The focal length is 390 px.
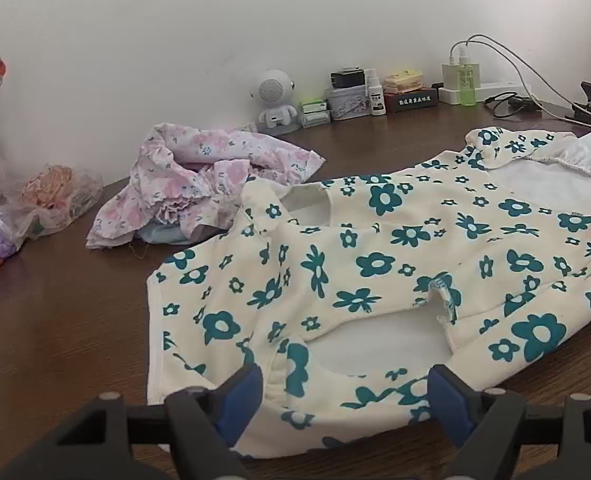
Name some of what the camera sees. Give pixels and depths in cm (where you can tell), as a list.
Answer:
- brown table [39, 320]: 34.3 cm
- pink clothes [199, 172]
- cream garment [399, 256]: 28.7 cm

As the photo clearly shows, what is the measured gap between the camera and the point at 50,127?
0.728 meters

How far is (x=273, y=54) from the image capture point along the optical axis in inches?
29.97

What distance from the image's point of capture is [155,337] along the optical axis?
0.248 metres

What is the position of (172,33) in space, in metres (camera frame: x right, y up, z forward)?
(-0.264, 0.429, 0.706)

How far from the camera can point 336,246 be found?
0.281 metres

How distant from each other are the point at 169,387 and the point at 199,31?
740 millimetres

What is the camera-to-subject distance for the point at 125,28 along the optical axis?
67.9 cm

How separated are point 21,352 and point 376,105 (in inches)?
28.17

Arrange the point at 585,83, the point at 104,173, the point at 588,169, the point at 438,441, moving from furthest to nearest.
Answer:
1. the point at 104,173
2. the point at 585,83
3. the point at 588,169
4. the point at 438,441

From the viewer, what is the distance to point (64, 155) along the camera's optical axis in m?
0.761

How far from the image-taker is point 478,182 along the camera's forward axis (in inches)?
14.29

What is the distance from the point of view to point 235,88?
78.0 centimetres

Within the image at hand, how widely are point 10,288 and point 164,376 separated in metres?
0.414

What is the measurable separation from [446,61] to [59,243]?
877 mm

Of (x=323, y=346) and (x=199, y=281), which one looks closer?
(x=323, y=346)

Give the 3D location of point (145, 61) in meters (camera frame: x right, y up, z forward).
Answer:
(-0.322, 0.377, 0.719)

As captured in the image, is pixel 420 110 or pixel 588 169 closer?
pixel 588 169
